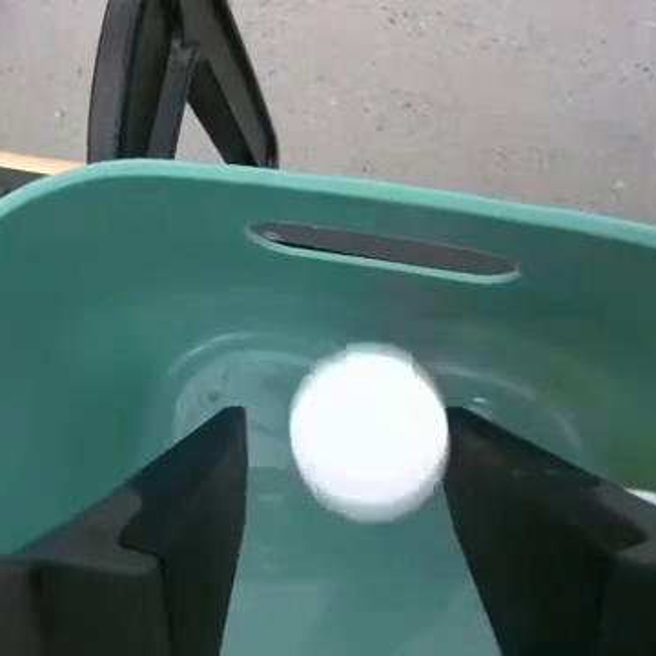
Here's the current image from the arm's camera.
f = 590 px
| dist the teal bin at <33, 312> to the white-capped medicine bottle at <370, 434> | 0.068 m. |
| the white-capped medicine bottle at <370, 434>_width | 0.026 m. |
